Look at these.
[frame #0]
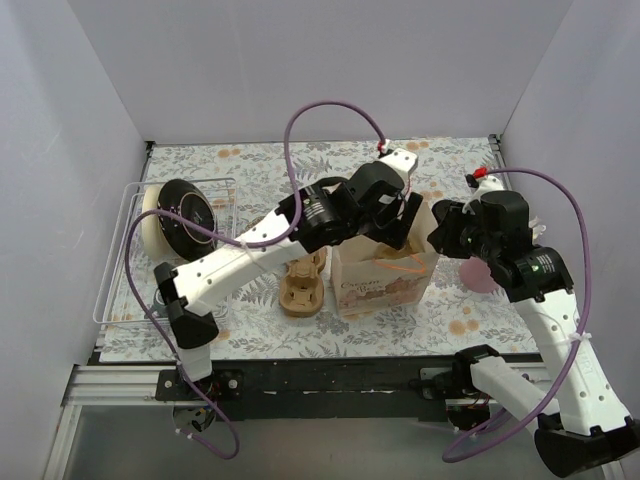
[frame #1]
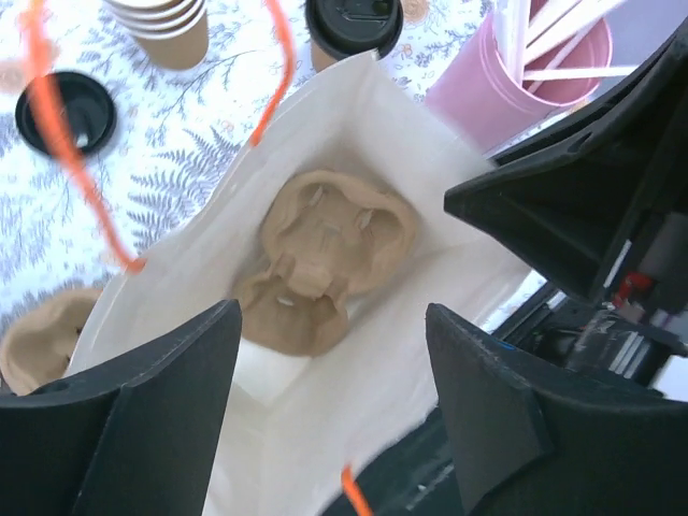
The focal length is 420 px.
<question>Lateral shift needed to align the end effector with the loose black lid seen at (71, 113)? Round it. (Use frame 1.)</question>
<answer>left 26 centimetres</answer>
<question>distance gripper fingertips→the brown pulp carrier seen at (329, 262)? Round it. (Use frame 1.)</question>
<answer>about 20 centimetres</answer>
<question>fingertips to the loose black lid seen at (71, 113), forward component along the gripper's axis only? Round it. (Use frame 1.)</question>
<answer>about 30 centimetres</answer>
